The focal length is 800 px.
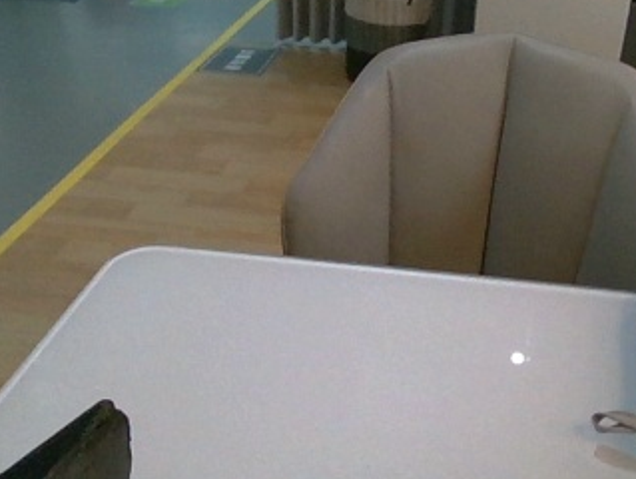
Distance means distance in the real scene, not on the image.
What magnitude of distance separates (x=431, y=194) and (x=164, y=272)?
11.78 inches

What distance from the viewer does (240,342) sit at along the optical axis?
0.703 m

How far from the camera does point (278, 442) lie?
585 mm

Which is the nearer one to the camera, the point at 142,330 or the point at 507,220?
the point at 142,330

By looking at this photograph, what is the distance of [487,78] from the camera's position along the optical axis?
0.851 m

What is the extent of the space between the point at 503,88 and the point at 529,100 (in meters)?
0.031

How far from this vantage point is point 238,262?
0.831 meters

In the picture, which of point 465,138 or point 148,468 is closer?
point 148,468

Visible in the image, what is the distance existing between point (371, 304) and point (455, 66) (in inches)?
11.00

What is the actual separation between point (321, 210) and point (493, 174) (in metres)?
0.195

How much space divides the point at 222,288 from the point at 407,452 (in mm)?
287

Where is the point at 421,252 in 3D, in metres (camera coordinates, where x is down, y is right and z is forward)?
(0.015, 0.119, 0.905)

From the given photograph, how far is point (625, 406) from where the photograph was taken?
0.604 metres

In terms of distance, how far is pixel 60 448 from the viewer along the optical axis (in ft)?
0.289

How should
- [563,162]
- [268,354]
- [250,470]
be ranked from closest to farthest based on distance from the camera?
[250,470]
[268,354]
[563,162]

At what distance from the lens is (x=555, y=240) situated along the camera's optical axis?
882mm

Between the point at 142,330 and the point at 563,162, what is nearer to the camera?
the point at 142,330

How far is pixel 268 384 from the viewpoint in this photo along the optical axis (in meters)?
0.646

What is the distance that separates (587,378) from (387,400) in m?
0.167

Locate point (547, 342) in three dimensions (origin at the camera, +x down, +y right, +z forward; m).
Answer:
(0.090, 0.202, 0.684)

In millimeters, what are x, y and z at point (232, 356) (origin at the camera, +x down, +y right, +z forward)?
(99, -72, 681)

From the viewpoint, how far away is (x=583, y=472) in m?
0.543

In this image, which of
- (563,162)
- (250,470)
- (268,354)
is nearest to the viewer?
(250,470)
